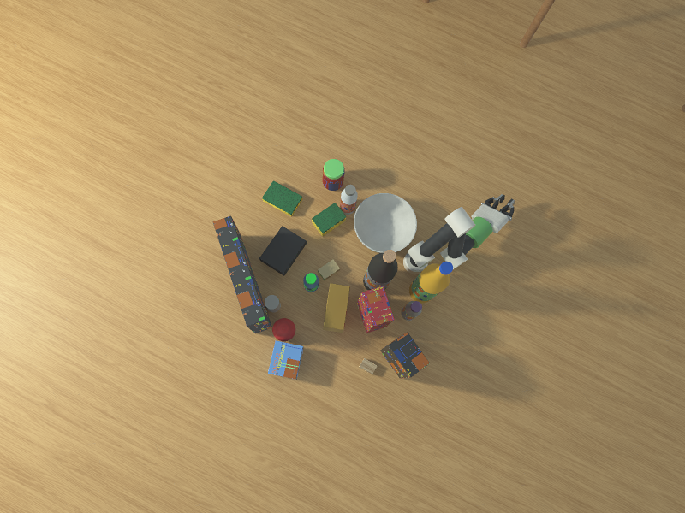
Q1. I need the actual distance from the block at pixel (x=328, y=269) to the cylinder at pixel (x=272, y=303), not the on-screen one. Use a full sentence.
A1. The actual distance between the block at pixel (x=328, y=269) and the cylinder at pixel (x=272, y=303) is close to 0.6 feet.

Q2. Give me the range from the camera to the box at pixel (x=405, y=356). Use a full sentence.
A2. Measured from the camera, the box at pixel (x=405, y=356) is 4.1 feet away.

Q3. What's the depth to the block at pixel (x=328, y=269)? Use a full sentence.
A3. The estimated depth of the block at pixel (x=328, y=269) from the camera is 4.8 feet.

Q4. Find the distance between the box at pixel (x=405, y=356) and pixel (x=455, y=240). Use a full sentence.
A4. In the real scene, the box at pixel (x=405, y=356) and pixel (x=455, y=240) are separated by 1.1 feet, point to point.

Q5. Estimate the true distance between pixel (x=408, y=336) and pixel (x=453, y=262). Use a full sentence.
A5. The straight-line distance between pixel (x=408, y=336) and pixel (x=453, y=262) is 0.9 feet.

Q6. In this picture, how far from the camera is the cylinder at pixel (x=272, y=303)? Use a full sentence.
A6. From the lens, the cylinder at pixel (x=272, y=303) is about 4.5 feet away.

